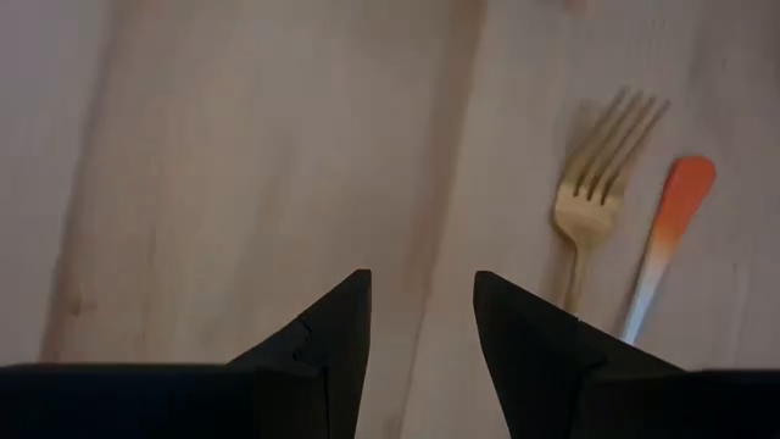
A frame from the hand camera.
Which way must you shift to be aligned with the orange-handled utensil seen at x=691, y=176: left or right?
Right
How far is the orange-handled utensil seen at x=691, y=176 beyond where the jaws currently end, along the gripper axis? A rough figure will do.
Approx. 3 in
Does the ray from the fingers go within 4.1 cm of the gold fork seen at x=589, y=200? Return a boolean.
False
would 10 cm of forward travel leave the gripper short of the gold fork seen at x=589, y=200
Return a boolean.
False
